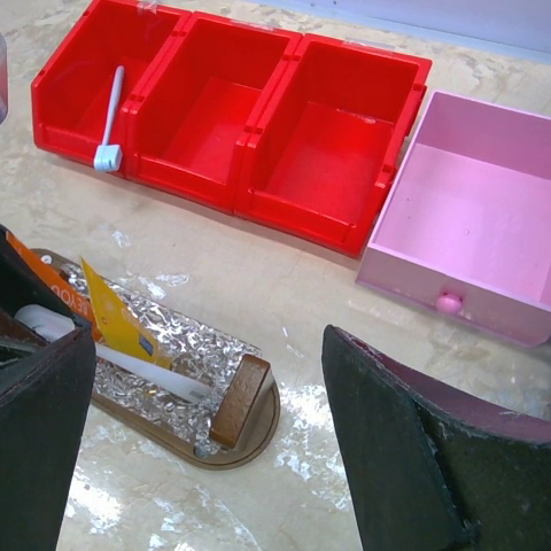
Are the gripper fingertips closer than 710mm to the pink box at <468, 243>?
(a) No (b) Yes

(b) Yes

